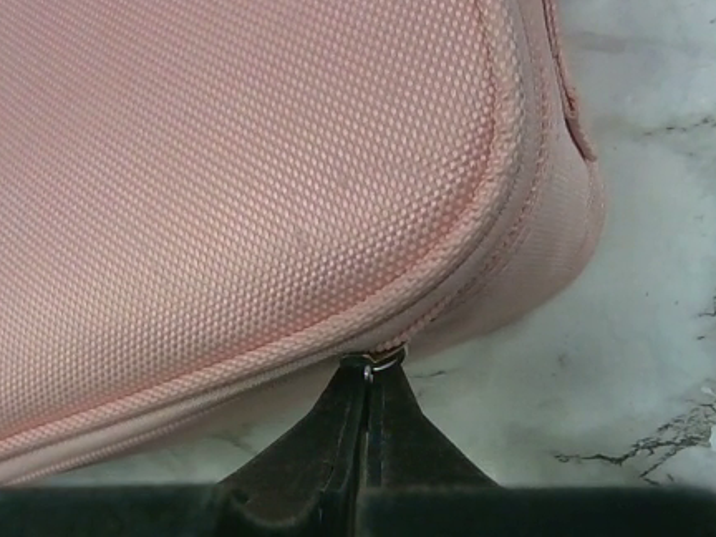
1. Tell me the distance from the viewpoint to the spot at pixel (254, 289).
The camera is 10.9 centimetres from the spot at pixel (254, 289).
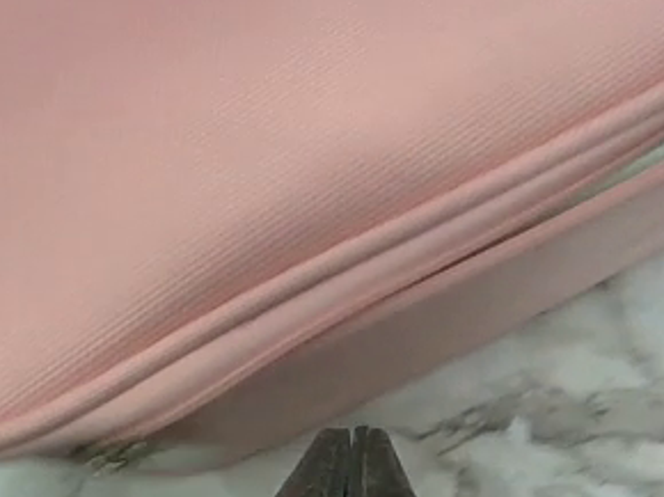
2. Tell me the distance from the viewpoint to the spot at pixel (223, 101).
The camera is 16.7 centimetres from the spot at pixel (223, 101).
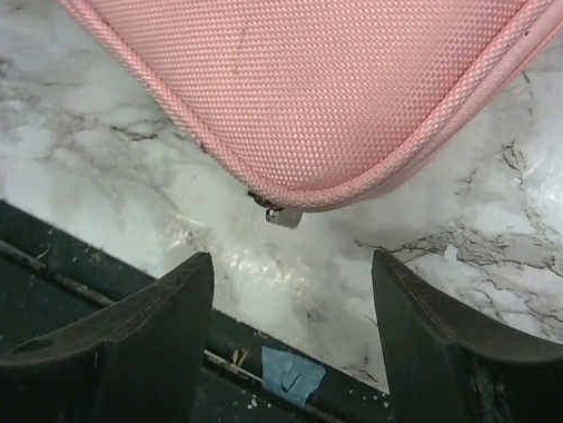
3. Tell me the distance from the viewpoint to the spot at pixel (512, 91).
The camera is 18.7 centimetres from the spot at pixel (512, 91).
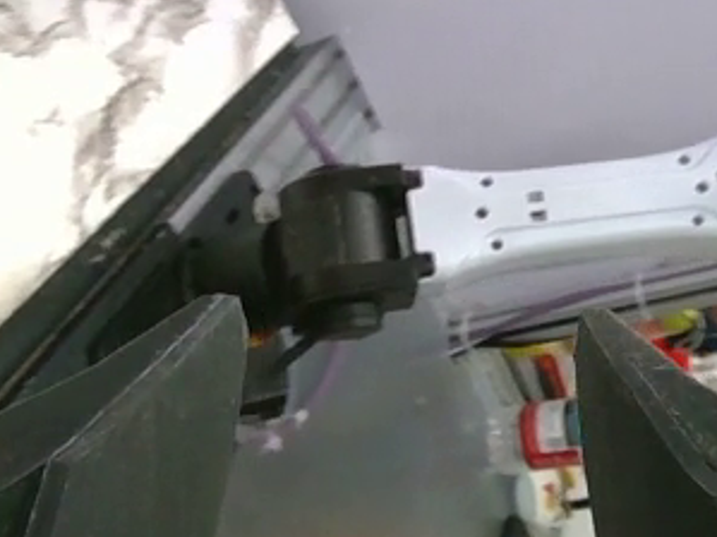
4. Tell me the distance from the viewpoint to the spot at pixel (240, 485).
The camera is 56.5 centimetres from the spot at pixel (240, 485).
